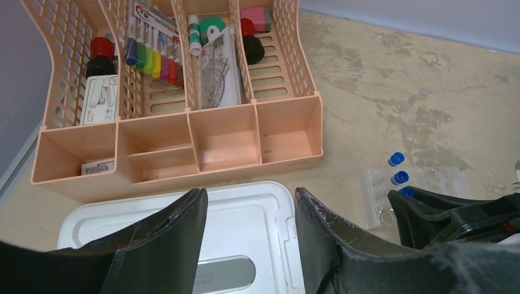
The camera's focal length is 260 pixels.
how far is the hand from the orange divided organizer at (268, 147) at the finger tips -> 243 mm
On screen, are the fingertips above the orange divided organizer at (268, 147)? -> no
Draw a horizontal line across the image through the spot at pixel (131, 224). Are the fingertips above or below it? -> above
